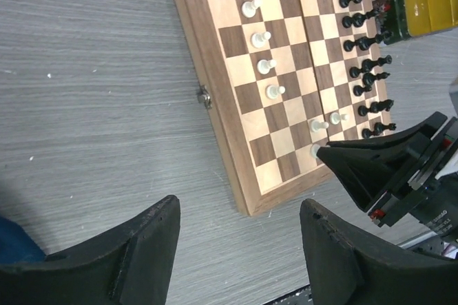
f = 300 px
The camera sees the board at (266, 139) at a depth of 0.345 m.
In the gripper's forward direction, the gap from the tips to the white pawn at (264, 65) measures 0.214 m.
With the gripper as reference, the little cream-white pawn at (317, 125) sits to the right.
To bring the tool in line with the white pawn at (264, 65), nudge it right.
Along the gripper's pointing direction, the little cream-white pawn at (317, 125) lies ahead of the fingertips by 0.200 m.
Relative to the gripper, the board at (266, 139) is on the right.
